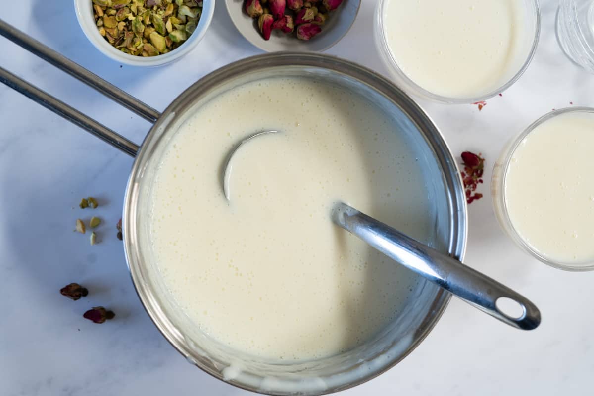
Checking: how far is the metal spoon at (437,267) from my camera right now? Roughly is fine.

40 cm.

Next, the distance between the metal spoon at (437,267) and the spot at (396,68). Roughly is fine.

17 cm.

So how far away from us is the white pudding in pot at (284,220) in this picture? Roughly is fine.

47 cm.

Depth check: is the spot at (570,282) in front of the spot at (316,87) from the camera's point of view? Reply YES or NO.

NO.

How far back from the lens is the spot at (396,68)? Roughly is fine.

51 cm.

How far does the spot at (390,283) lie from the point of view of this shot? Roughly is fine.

49 cm.

